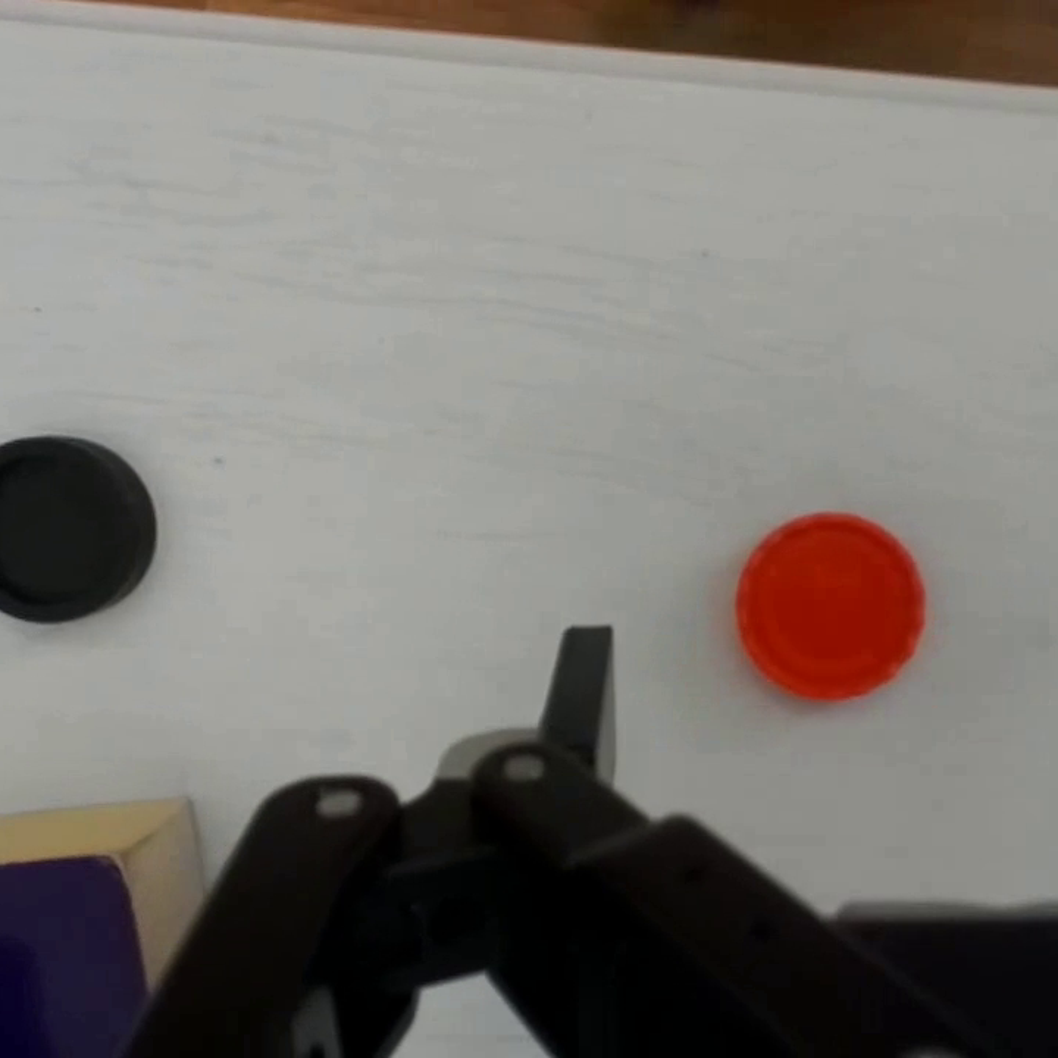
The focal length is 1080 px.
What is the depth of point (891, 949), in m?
0.084
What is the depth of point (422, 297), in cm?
18.5
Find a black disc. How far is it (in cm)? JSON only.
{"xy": [53, 529], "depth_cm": 18.4}
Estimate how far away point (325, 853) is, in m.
0.101
